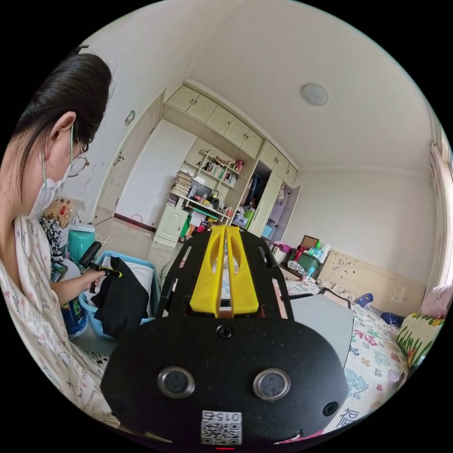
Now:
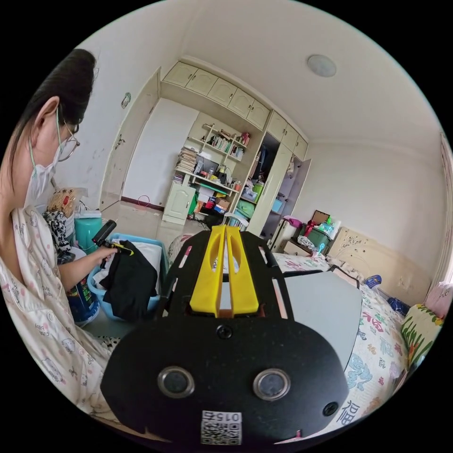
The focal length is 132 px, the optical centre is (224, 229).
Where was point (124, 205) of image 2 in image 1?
[117, 222]
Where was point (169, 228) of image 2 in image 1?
[160, 249]
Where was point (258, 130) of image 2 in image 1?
[251, 158]
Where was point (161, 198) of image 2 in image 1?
[153, 219]
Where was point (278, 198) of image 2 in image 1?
[269, 224]
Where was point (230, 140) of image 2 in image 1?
[224, 167]
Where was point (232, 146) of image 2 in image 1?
[226, 173]
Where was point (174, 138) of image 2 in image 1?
[171, 161]
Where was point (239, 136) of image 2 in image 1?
[233, 163]
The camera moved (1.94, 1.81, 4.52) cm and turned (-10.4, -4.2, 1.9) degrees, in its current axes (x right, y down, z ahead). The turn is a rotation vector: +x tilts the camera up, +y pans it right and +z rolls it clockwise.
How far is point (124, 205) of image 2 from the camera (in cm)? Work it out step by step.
Same point in image 1: (117, 222)
Lens distortion: too large to triangulate
Depth by eye ≈ 317.0 cm
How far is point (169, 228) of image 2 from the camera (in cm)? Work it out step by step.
Same point in image 1: (160, 249)
Lens distortion: too large to triangulate
Depth by eye ≈ 304.1 cm
